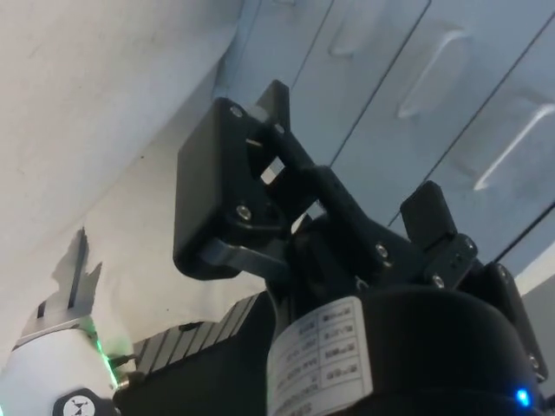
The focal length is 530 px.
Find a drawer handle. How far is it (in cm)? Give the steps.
Pixel: (446, 60)
Endpoints: (421, 111), (458, 29)
Size in pixels = sqrt((458 - 421)^2 + (111 - 29)^2) = 90 px
Real size ≈ 5.9 cm
Distance from the camera = focal length * real size / size in pixels = 530 * 5.9 / 90 = 34.7 cm
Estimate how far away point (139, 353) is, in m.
0.964
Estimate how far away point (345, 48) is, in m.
0.416
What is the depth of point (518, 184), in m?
0.335
